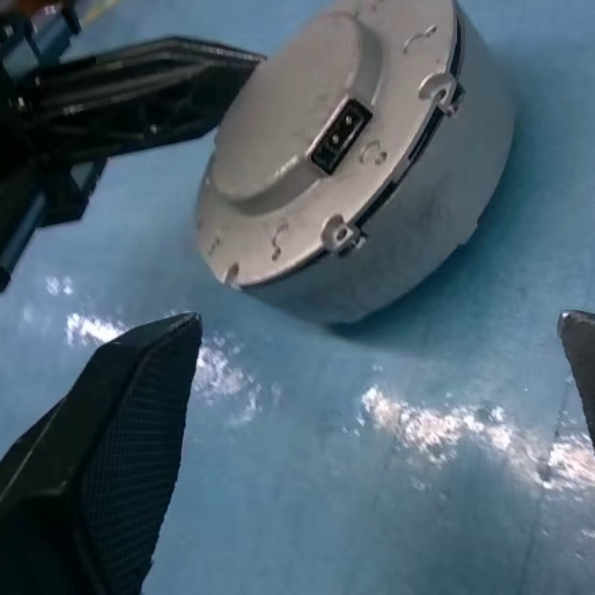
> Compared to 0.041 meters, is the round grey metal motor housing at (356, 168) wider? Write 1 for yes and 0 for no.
1
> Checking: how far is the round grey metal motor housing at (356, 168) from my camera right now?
~124 millimeters.
